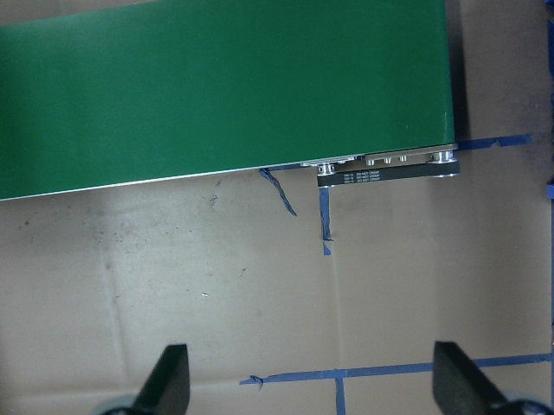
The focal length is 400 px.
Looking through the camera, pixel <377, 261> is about 432 mm away.
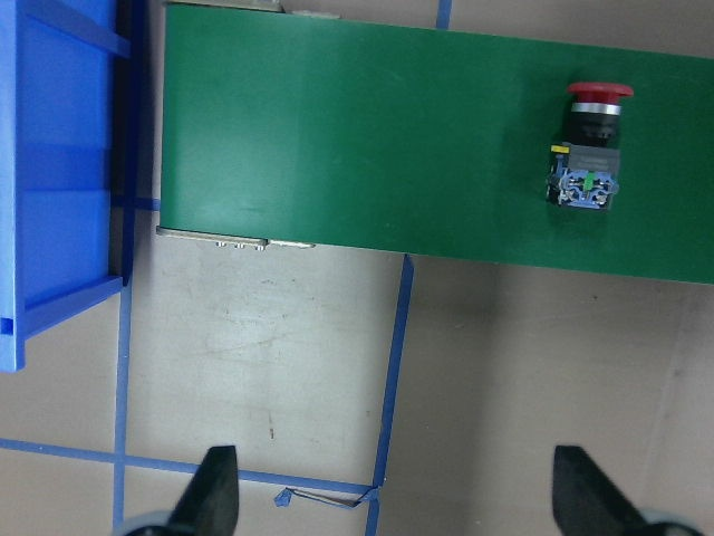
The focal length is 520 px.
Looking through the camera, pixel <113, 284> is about 426 mm away.
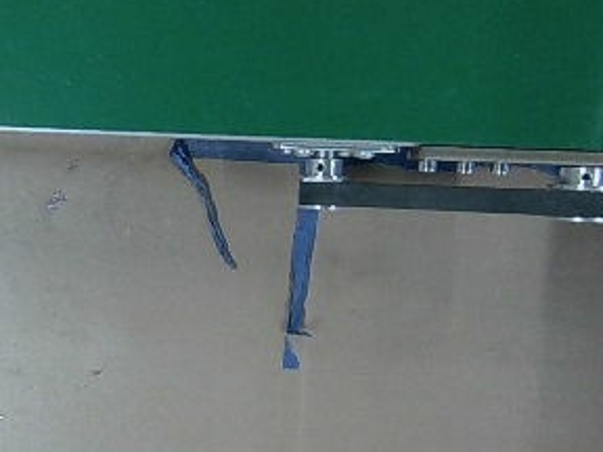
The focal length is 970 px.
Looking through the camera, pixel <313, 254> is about 459 mm away.
